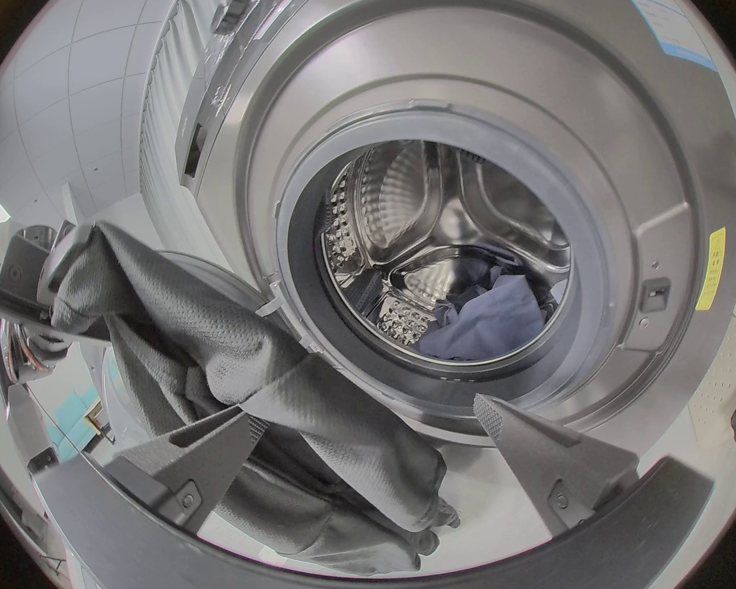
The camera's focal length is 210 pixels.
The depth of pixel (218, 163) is 190 mm.
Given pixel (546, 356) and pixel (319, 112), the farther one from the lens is pixel (546, 356).
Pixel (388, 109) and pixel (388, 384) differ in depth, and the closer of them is pixel (388, 109).
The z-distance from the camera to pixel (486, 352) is 304 mm.
